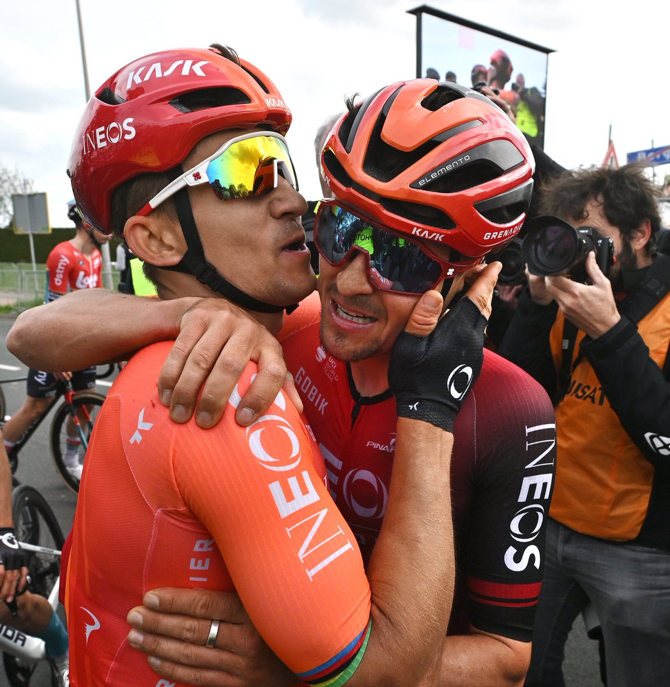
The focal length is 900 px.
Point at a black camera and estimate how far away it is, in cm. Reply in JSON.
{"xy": [563, 248], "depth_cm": 143.5}
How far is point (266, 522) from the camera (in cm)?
87.8
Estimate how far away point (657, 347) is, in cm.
140.6
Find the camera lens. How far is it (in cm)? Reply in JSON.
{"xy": [550, 248], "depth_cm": 145.6}
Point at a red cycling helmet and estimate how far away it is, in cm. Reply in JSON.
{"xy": [164, 120], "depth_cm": 107.7}
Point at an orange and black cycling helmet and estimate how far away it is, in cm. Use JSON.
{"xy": [432, 165], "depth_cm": 102.8}
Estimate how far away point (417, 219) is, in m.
1.04
